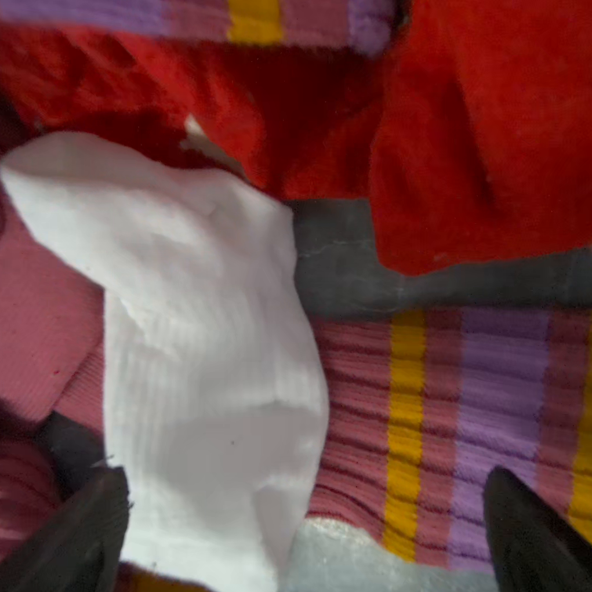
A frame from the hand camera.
The sideways and vertical offset from the gripper's axis to the white sock at pixel x=210, y=355 is 2.5 centimeters left and 2.2 centimeters up.
For the fingertips to be even with the white sock at pixel x=210, y=355, the arm must advance 2.3 centimeters.
